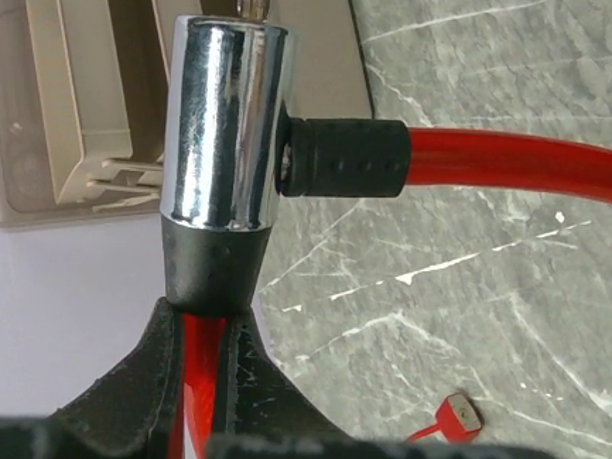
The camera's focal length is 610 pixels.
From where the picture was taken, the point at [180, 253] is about 11.9 centimetres away.
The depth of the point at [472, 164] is 12.8 centimetres.
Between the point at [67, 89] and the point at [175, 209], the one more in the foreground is the point at [175, 209].
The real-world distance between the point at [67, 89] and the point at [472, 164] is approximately 62.0 centimetres.
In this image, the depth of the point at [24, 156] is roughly 62.2 centimetres.
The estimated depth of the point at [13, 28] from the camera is 66.2 centimetres.
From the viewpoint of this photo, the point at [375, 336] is 60.0 centimetres away.
